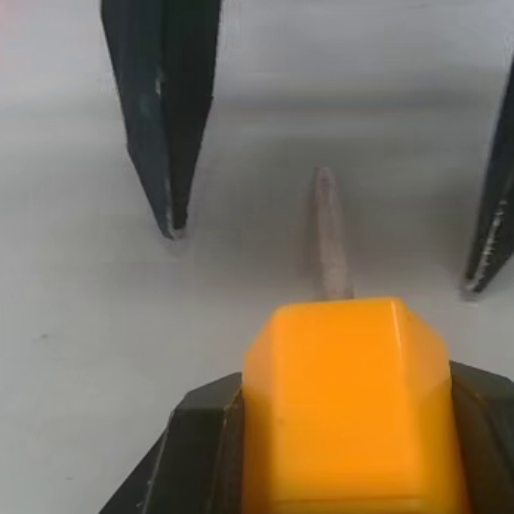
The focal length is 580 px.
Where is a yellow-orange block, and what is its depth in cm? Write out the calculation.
Pixel: (350, 433)
Edges: (244, 431), (453, 427)
Apparent size = √((453 - 244)² + (431 - 427)²) = 209 px
True size ≈ 2.9 cm
Depth = focal length · true size / apparent size = 580 · 2.9 / 209 = 8.0 cm
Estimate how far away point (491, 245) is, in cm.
10.0
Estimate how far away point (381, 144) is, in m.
0.132
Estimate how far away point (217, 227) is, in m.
0.121
